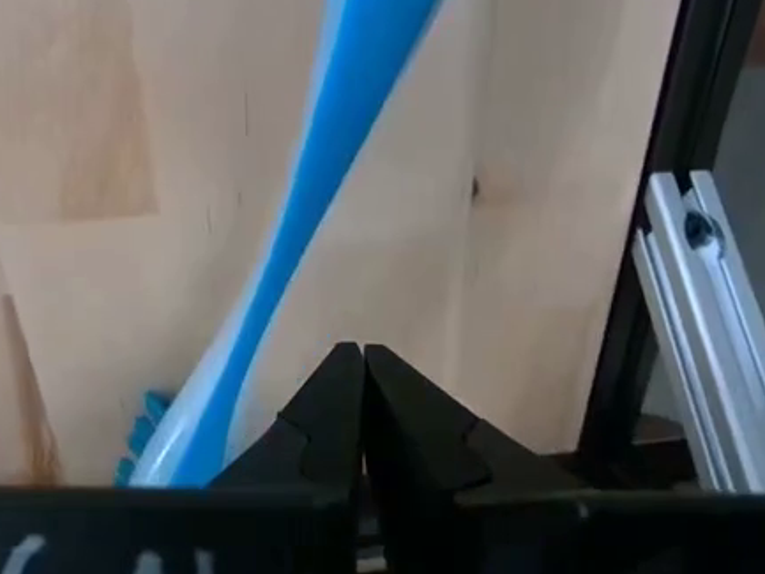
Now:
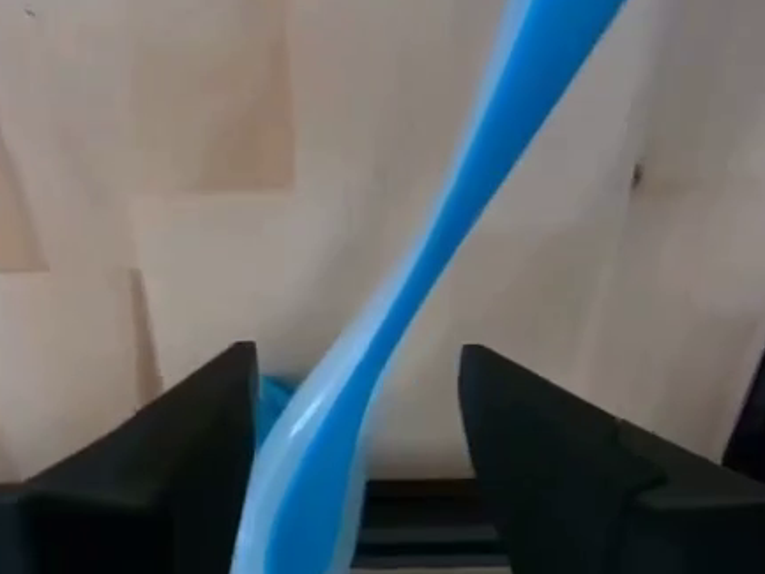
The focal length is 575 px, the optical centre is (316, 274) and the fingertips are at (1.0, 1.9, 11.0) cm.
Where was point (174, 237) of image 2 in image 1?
[42, 262]
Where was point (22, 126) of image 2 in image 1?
out of view
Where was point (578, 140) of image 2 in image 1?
[419, 157]
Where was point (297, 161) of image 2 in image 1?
[157, 184]
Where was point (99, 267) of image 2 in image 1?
out of view
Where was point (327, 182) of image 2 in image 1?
[188, 203]
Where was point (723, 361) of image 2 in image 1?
[571, 346]
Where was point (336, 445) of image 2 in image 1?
[207, 453]
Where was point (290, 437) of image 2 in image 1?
[164, 452]
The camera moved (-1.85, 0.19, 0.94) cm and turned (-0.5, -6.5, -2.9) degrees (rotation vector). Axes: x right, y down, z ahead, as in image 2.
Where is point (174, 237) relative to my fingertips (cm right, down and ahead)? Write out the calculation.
In image 1: (42, 262)
Lens distortion: small
Corrected for the turn = (42, 262) rotated by (0.5, 6.5, 2.9) degrees = (119, 246)
Shift in x = 119 - 174 = -55 px
Pixels from centre = 119 - 316 = -197 px
Depth = (focal length * move right - pixels from centre * move ahead) / shift = (575 * (-1.85) - (-197) * 0.94) / (-55) = (-1063.75 - (-185.18)) / (-55) = -878.57 / (-55) = 16.0 cm
Right of the camera = (x - centre x) * depth / focal length = (174 - 316) * 16.0 / 575 = -4.0 cm
Down from the camera = (y - centre y) * depth / focal length = (237 - 274) * 16.0 / 575 = -1.0 cm
From the fingertips = (right, down, depth) - fingertips = (-4.0, -1.0, 16.0) - (1.0, 1.9, 11.0) = (-5.0, -2.9, 5.0) cm
Between the fingers? no
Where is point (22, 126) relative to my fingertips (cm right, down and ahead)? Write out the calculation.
In image 1: out of view, so can't triangulate
Estimated depth ~ 14.2 cm
Right of the camera = (x - centre x) * depth / focal length = (22 - 316) * 14.2 / 575 = -7.3 cm
Down from the camera = (y - centre y) * depth / focal length = (126 - 274) * 14.2 / 575 = -3.7 cm
From the fingertips = (right, down, depth) - fingertips = (-7.3, -3.7, 14.2) - (1.0, 1.9, 11.0) = (-8.3, -5.6, 3.2) cm
Between the fingers? no
